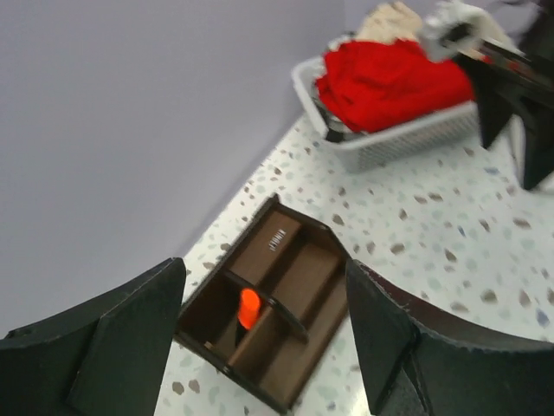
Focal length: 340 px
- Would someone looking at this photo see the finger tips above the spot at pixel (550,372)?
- yes
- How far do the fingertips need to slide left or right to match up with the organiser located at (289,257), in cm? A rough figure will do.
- right: 2 cm
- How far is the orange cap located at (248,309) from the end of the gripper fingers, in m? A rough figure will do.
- 0.20 m
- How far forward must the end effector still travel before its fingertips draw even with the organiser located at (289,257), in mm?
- 144 mm
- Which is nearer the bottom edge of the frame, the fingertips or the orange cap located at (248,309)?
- the orange cap located at (248,309)
